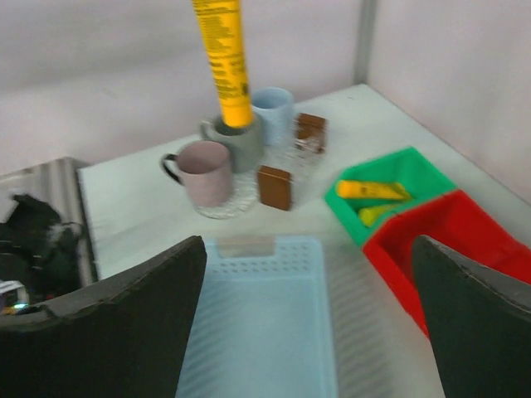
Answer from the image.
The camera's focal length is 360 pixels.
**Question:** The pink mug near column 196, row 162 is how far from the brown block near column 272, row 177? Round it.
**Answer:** They're about 0.15 meters apart.

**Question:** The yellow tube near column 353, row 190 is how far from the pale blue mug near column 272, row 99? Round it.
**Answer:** They're about 0.31 meters apart.

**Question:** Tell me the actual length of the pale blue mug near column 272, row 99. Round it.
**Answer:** It's about 0.13 meters long.

